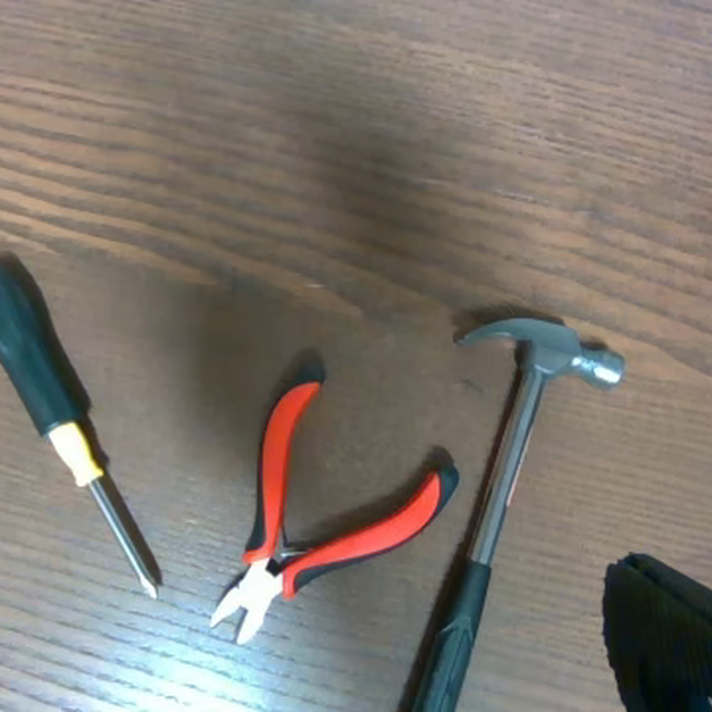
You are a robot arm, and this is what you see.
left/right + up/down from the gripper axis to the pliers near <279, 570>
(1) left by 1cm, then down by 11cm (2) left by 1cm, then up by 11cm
1
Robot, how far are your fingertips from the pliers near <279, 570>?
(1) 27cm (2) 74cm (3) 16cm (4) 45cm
3
